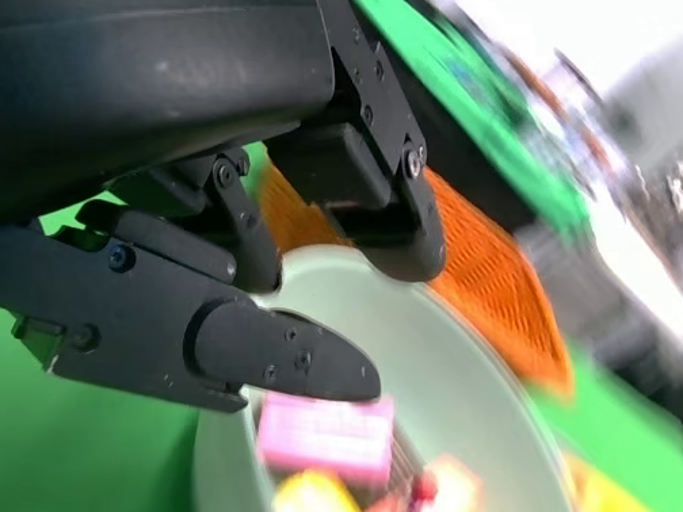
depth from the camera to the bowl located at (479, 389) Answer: Its depth is about 12.6 in.
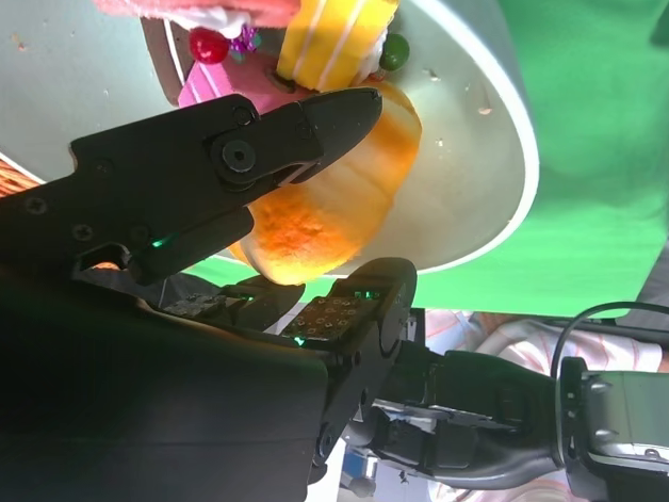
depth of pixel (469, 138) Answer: Its depth is about 6.9 in.
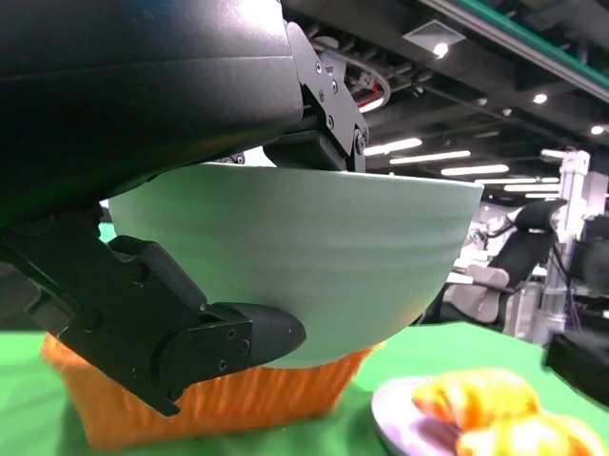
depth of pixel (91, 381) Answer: Its depth is about 10.2 in.
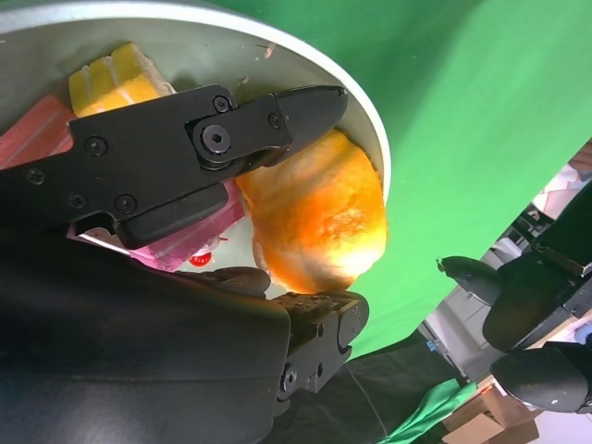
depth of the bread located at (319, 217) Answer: Its depth is about 5.9 in.
